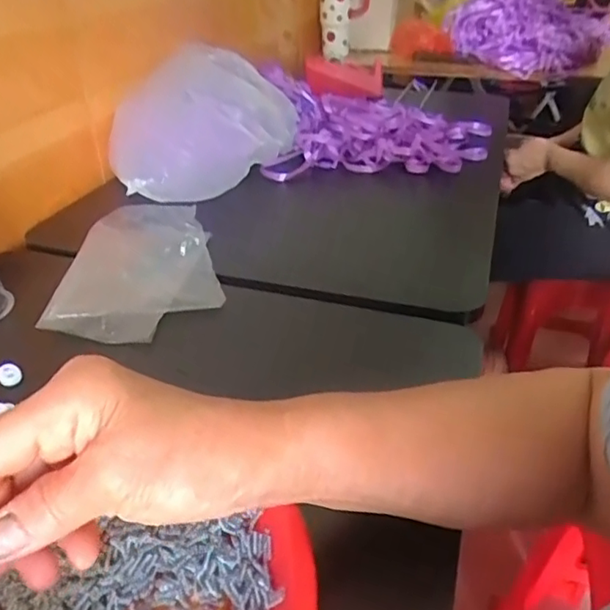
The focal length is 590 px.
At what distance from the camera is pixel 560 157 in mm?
1124

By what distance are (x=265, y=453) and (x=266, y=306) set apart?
12.84 inches

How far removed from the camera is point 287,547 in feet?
0.982

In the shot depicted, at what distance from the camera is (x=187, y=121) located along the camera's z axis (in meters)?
0.726

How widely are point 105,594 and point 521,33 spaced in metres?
1.519

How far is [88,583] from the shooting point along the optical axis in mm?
289

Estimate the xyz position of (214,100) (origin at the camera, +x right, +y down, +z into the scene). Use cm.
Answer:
(-10.9, -24.6, 70.3)

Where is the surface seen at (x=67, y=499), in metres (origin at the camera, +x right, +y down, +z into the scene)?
(-0.089, 0.073, 0.221)

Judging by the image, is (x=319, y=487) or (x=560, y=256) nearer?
(x=319, y=487)

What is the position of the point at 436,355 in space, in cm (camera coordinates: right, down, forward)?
(12.4, 4.7, 55.3)

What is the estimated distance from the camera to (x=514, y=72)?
4.778 ft

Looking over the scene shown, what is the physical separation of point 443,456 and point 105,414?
166 mm

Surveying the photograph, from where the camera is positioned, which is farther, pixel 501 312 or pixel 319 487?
pixel 501 312

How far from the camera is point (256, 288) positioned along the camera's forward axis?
1.804ft

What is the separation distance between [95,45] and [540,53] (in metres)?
1.159

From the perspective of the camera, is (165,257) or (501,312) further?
(501,312)

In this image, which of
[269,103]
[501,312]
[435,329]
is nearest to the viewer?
[435,329]

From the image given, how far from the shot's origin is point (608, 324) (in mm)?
1273

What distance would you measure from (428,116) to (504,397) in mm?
683

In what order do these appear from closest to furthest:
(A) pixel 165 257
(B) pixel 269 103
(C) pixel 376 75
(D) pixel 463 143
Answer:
1. (A) pixel 165 257
2. (B) pixel 269 103
3. (D) pixel 463 143
4. (C) pixel 376 75

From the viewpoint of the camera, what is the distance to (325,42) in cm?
145.1

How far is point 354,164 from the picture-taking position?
0.812 meters

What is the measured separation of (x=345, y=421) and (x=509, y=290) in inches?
44.15
